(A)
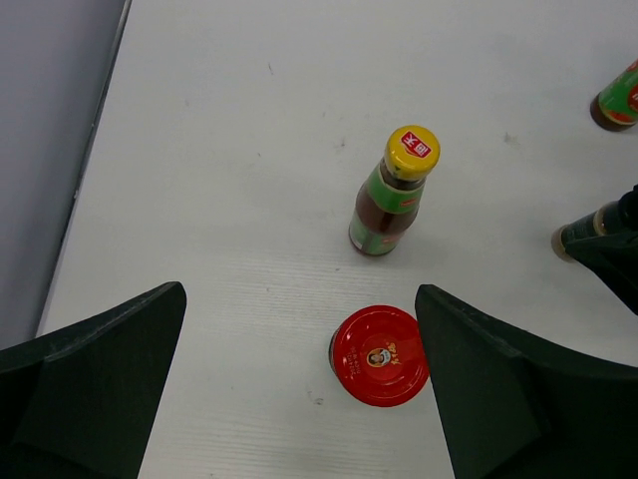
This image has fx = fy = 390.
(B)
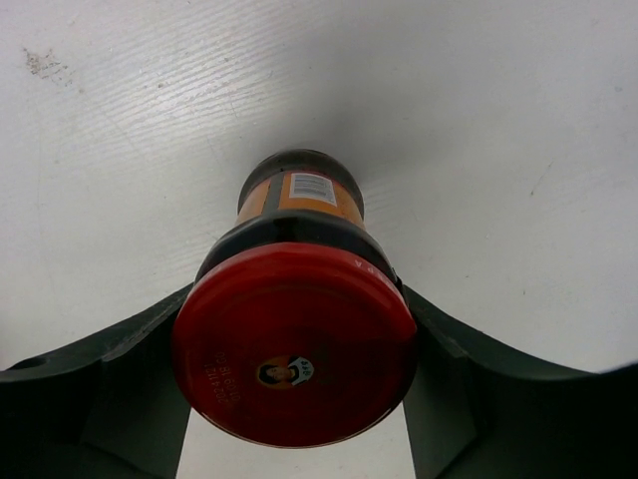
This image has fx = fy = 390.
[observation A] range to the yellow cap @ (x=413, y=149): 0.228 meters
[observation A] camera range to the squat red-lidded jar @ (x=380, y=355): 0.253 meters
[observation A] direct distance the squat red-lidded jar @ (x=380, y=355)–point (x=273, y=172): 0.251 meters
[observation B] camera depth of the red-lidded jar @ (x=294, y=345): 0.100 meters
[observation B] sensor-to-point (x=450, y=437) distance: 0.085 meters
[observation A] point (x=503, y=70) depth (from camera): 0.465 meters
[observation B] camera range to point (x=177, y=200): 0.219 meters
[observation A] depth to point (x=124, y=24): 0.495 meters
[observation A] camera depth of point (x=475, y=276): 0.400 meters
